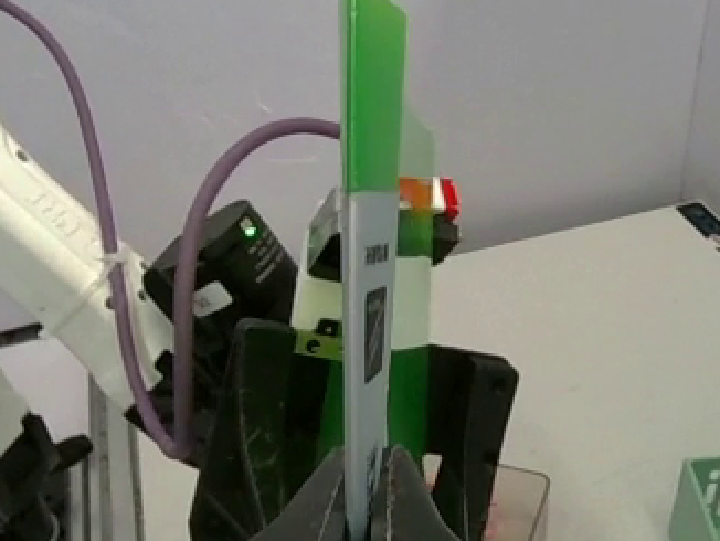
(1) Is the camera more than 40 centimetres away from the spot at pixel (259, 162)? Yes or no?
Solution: yes
